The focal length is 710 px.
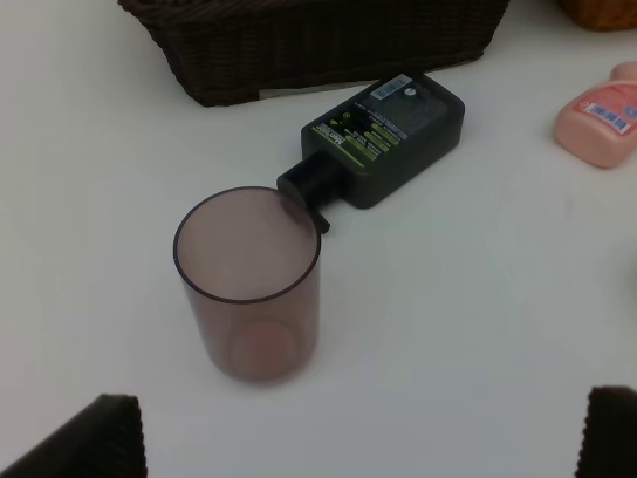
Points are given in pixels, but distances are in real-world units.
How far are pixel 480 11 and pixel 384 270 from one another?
0.212 m

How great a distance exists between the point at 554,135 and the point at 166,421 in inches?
13.10

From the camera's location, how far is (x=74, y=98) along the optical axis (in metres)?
0.546

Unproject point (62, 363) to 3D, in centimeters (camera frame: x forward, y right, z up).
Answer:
(40.6, -14.3, -7.0)

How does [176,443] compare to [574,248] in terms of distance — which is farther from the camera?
[574,248]

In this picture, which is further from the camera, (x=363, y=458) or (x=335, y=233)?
(x=335, y=233)

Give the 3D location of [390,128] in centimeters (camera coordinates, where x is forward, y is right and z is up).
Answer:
(46.2, 4.7, 7.2)

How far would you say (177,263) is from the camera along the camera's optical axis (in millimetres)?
328

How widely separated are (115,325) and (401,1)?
28.2 cm

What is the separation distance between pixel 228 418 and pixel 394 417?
8.9cm

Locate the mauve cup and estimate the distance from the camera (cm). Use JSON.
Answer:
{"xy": [248, 285], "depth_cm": 39.3}

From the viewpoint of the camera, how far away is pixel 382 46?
521 mm

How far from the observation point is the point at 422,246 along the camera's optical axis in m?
0.453

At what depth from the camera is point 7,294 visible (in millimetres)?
436

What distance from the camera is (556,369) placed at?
39.6 cm

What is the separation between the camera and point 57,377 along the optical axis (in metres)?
0.400

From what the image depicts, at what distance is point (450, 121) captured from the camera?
0.471 meters
